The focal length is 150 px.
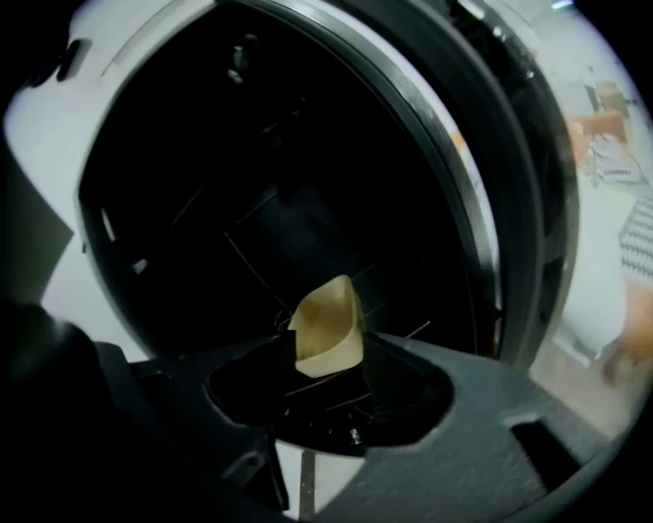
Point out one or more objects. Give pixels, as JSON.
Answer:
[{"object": "dark mini fridge", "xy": [265, 184]}, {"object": "tan paper container", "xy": [328, 326]}]

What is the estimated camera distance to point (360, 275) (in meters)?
0.37

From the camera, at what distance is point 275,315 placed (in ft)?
1.18
